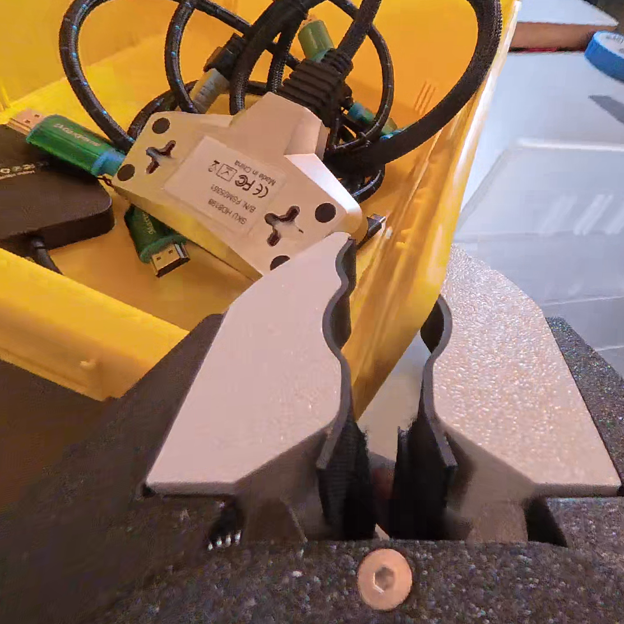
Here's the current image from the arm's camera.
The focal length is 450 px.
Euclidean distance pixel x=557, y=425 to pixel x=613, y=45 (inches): 26.2
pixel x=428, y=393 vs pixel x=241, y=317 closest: pixel x=428, y=393
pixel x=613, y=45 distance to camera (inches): 19.7
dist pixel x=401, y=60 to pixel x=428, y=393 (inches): 10.9
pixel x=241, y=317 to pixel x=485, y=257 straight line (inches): 6.4
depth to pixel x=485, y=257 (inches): 8.6
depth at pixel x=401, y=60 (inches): 11.1
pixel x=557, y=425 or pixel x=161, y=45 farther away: pixel x=161, y=45
